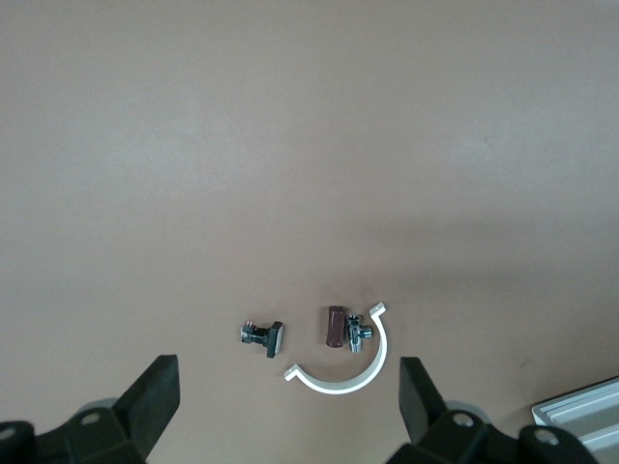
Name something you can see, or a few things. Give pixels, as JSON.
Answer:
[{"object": "white C-shaped ring", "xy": [367, 378]}]

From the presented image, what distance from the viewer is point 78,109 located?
1.826ft

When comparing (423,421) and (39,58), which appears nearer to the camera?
(423,421)

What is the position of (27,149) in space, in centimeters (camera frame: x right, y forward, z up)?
(-43.2, 56.3, 13.2)

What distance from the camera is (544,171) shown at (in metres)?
0.59

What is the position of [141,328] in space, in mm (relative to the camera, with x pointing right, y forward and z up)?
(-278, 607, -150)

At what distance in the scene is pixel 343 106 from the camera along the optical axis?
566mm

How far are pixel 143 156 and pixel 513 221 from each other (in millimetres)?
589

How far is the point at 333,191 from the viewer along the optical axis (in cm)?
58.4

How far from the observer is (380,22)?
0.55 meters

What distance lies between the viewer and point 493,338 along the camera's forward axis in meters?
0.63

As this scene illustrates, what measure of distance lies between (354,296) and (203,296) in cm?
24.3

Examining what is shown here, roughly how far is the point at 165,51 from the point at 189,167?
17.1cm

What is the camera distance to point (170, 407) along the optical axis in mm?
143

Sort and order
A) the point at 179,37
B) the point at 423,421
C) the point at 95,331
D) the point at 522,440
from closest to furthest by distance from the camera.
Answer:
the point at 522,440 → the point at 423,421 → the point at 179,37 → the point at 95,331

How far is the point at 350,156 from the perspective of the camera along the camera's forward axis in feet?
1.89

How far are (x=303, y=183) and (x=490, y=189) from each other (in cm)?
29.6
